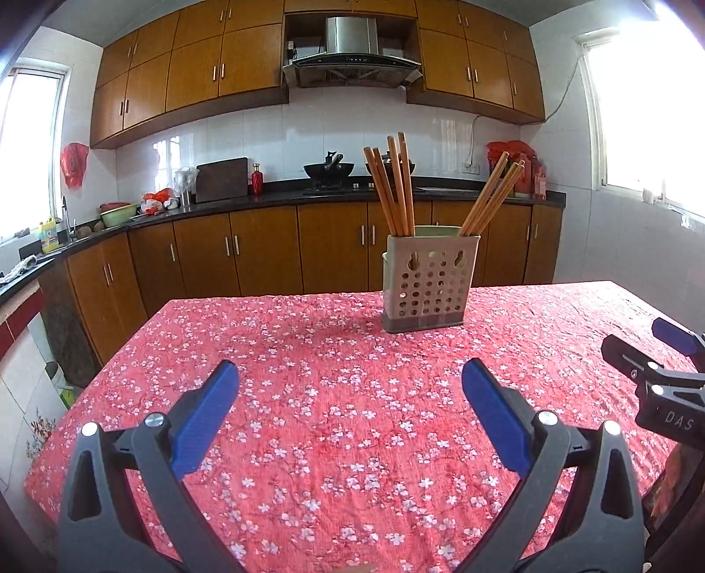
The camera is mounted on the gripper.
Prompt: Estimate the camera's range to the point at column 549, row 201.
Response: Around 1.53 metres.

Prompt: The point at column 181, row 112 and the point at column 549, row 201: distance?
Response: Around 2.70 metres.

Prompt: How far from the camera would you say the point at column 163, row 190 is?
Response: Around 1.66 metres.

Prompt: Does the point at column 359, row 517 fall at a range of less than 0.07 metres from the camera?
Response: Nope.

